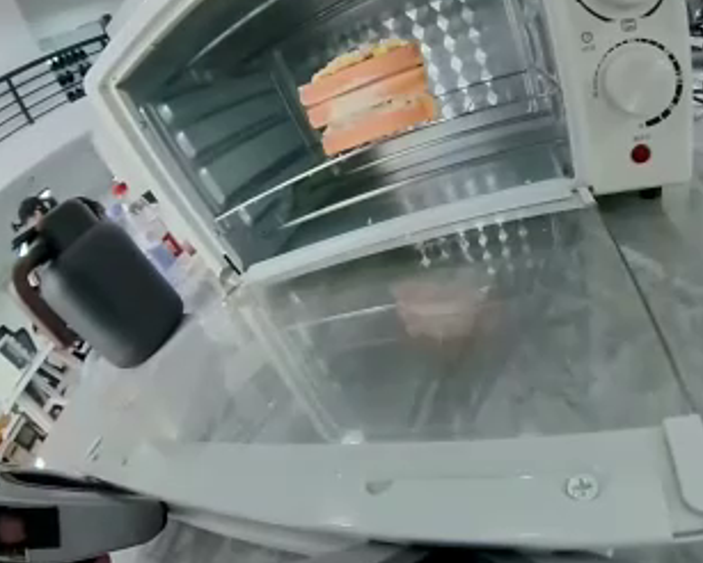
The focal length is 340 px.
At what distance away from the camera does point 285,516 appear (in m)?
0.111

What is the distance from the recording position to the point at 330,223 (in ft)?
1.276

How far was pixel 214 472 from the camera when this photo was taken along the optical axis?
0.475ft

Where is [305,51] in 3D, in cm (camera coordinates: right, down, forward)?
(-7.5, -30.7, 45.1)

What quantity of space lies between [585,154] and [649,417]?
0.172 meters

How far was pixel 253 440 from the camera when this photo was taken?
8.16 inches

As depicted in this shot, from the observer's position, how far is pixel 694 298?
0.115 metres

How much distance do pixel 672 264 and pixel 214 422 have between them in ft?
1.062

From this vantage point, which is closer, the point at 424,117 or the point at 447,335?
the point at 447,335

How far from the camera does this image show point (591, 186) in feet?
0.640

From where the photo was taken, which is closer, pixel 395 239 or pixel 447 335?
pixel 447 335

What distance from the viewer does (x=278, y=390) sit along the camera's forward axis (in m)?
0.234

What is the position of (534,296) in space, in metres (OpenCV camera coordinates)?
(0.102, 0.006, 0.177)

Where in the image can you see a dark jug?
(106, 287)

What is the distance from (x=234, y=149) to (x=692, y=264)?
424 millimetres

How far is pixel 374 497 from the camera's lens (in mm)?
99

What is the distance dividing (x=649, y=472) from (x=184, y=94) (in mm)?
448

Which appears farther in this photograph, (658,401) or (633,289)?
(633,289)
